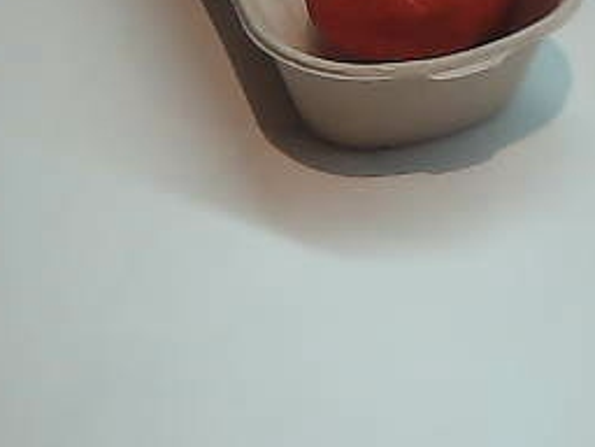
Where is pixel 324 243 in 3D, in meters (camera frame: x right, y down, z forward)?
(0.008, 0.006, 0.330)

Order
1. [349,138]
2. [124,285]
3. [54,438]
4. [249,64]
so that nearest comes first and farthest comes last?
[54,438] < [124,285] < [349,138] < [249,64]

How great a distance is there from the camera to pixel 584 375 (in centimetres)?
29.2

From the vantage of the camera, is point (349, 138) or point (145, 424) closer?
point (145, 424)

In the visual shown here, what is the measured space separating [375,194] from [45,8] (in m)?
0.166

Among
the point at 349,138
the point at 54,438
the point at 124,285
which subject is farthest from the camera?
the point at 349,138

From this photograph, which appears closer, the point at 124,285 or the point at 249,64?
the point at 124,285

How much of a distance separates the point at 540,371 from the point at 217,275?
0.100m

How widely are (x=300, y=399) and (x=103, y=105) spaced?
14.5 cm

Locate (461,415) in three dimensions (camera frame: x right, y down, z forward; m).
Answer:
(0.044, 0.052, 0.285)

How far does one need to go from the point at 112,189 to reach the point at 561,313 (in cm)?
15.0

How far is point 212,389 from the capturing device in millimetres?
296

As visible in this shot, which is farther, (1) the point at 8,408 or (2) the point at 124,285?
(2) the point at 124,285

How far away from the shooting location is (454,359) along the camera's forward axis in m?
0.298

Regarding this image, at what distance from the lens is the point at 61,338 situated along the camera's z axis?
0.311 m

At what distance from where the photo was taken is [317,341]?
12.00 inches

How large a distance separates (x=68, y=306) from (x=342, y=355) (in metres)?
0.085

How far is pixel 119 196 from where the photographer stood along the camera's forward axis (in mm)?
349

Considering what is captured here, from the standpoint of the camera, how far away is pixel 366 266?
323 mm

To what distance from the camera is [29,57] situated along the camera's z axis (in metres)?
0.401

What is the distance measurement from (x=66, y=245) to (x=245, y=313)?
0.065 metres

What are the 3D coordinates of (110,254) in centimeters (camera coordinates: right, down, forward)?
(-5.9, 1.0, 33.2)

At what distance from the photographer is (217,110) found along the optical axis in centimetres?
37.6
